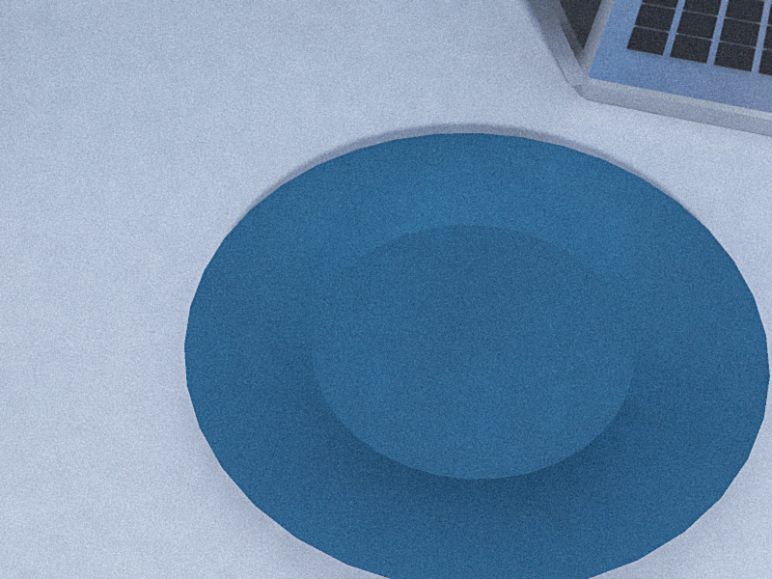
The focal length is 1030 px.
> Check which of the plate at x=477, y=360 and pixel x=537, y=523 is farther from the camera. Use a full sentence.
Between the plate at x=477, y=360 and pixel x=537, y=523, the more distant from the lens is the plate at x=477, y=360.
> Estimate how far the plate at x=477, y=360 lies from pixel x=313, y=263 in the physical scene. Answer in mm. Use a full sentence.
Taking depth into account, pixel x=313, y=263 and the plate at x=477, y=360 are 73 millimeters apart.
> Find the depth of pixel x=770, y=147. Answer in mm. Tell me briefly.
Measured from the camera, pixel x=770, y=147 is 433 millimeters away.
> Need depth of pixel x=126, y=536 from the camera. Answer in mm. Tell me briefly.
Pixel x=126, y=536 sits 321 millimeters from the camera.
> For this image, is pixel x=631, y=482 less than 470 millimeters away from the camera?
Yes
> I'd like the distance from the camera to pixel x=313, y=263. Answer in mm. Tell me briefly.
The z-distance from the camera to pixel x=313, y=263 is 384 millimeters.
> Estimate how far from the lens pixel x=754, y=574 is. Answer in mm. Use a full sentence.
From where the picture was taken, pixel x=754, y=574 is about 308 millimeters away.
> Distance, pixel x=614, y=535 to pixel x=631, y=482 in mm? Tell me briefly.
The Euclidean distance from pixel x=614, y=535 to pixel x=631, y=482 measures 20 millimeters.
